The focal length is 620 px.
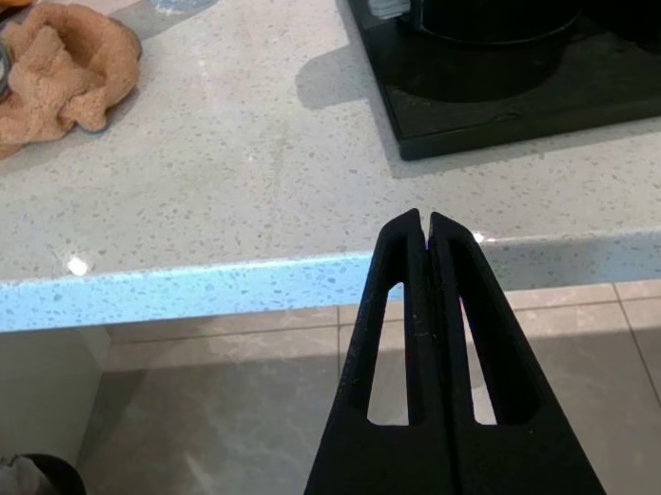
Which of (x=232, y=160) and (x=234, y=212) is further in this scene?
(x=232, y=160)

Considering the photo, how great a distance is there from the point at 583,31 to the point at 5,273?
1.313 ft

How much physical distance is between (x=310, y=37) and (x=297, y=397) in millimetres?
894

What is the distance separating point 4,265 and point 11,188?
0.066 m

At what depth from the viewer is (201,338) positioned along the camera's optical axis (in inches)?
53.63

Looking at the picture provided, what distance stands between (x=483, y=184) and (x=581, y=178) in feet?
0.175

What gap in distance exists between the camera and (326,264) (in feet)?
1.021

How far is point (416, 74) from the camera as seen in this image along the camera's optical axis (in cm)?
41.3

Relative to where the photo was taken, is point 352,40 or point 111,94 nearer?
point 111,94

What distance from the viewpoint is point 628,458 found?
3.445 ft

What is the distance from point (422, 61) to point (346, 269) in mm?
186

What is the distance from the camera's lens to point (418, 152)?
0.348 meters

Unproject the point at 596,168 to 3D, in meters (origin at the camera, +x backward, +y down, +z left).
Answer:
(-0.332, -0.044, -0.146)

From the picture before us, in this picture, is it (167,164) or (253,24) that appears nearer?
(167,164)

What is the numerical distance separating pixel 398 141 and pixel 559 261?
0.110m

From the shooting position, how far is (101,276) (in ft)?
1.066

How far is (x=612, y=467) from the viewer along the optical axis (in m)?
1.045

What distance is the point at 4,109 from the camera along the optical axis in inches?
15.57

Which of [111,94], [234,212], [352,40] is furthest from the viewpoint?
[352,40]

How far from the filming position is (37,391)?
1093 mm

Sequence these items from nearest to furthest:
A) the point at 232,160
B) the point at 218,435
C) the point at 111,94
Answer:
1. the point at 232,160
2. the point at 111,94
3. the point at 218,435

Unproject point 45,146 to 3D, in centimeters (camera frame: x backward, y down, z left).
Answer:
(-41.1, -6.5, 18.4)

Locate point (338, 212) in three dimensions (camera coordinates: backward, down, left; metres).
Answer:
(-0.332, -0.019, -0.004)
